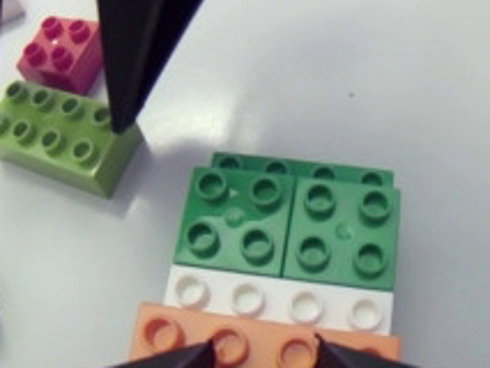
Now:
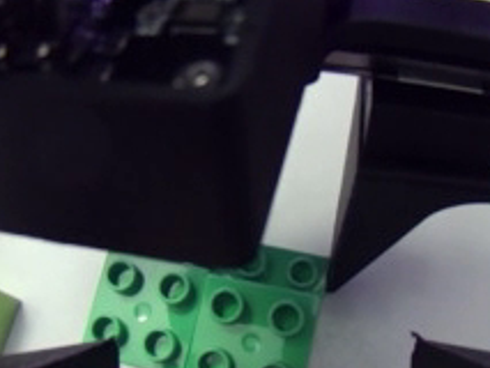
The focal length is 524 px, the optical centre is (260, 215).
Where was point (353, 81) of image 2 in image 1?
out of view
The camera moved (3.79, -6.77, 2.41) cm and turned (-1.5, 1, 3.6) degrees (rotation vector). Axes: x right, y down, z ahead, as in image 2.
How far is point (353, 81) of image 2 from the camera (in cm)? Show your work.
In image 1: out of view, so can't triangulate
Estimated depth ≈ 20.6 cm
